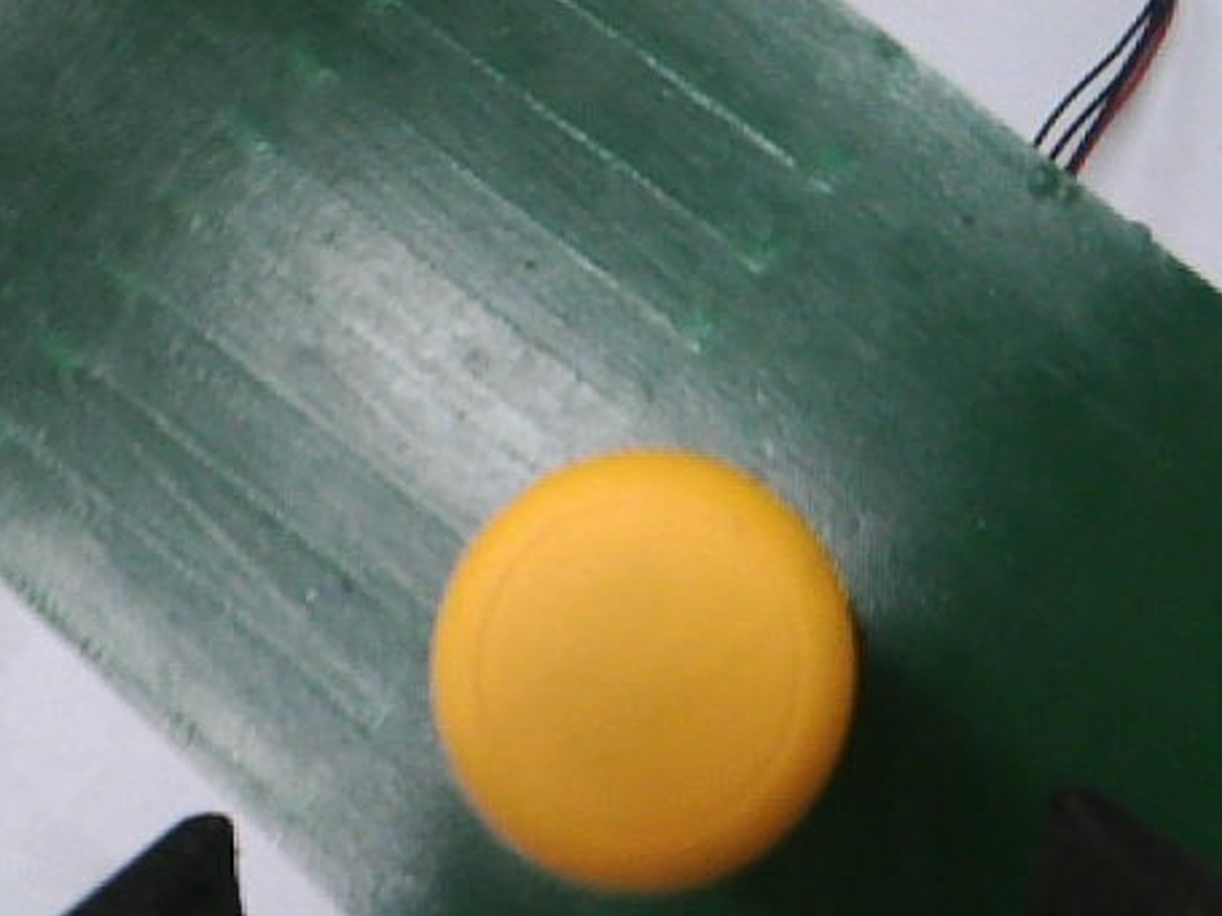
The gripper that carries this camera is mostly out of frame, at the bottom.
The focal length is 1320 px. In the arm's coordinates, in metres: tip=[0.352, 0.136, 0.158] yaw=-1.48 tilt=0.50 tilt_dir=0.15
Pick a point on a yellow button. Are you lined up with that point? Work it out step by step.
Yellow button: pixel (645, 640)
Where the gripper would land: (667, 904)
Offset right in the picture ≈ -0.001 m
Offset up in the picture ≈ 0.024 m
Picture right, in the arm's axes = (cos(yaw), sin(yaw)) = (cos(-1.48), sin(-1.48)) = (0.091, -0.996)
Picture up, in the arm's axes = (-sin(yaw), cos(yaw)) = (0.996, 0.091)
Move = offset right × picture right + offset up × picture up = -0.001 × (0.091, -0.996) + 0.024 × (0.996, 0.091) = (0.024, 0.003) m
Goal = tip + move = (0.352, 0.136) + (0.024, 0.003) = (0.376, 0.139) m
Length of the move = √(0.024² + 0.003²) = 0.024 m
Lined up (within 0.02 m)? 0.024 ≥ 0.02, so no
